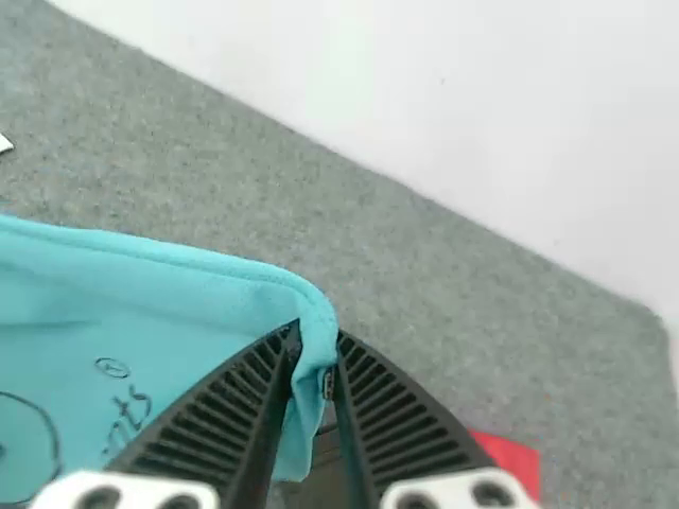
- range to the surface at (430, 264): 50.1 cm
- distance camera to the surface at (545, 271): 56.1 cm
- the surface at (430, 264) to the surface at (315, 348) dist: 38.7 cm
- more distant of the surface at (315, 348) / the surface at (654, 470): the surface at (654, 470)
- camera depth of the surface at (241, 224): 44.1 cm
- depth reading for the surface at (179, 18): 48.1 cm
